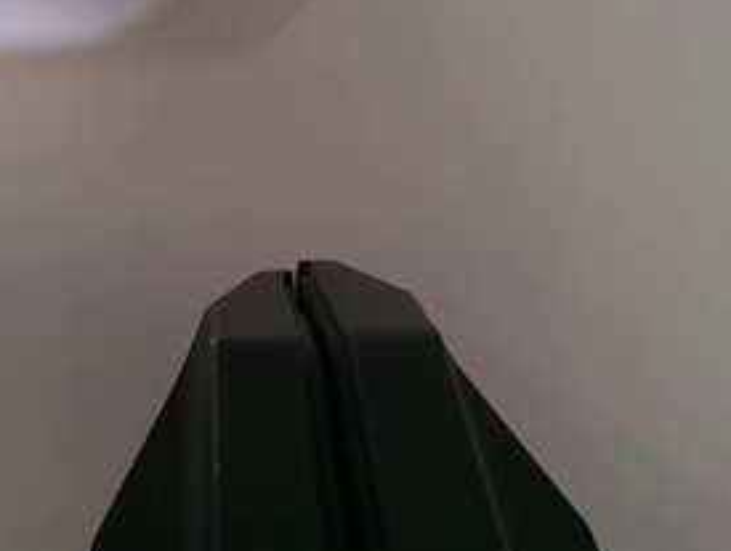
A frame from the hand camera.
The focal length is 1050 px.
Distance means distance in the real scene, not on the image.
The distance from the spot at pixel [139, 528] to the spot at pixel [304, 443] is 1 centimetre.
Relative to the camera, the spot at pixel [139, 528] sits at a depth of 7 centimetres.
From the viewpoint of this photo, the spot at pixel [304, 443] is 7 centimetres away.
